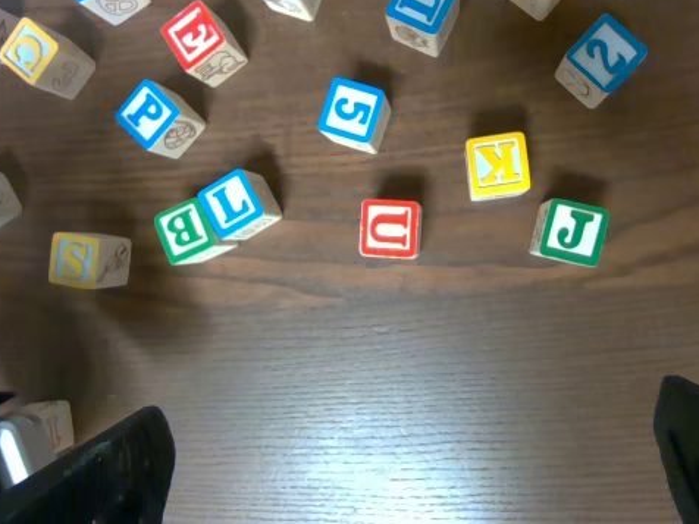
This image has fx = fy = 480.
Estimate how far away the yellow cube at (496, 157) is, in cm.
24.8
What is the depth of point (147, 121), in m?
0.267
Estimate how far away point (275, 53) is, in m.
0.288
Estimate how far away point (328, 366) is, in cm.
29.0
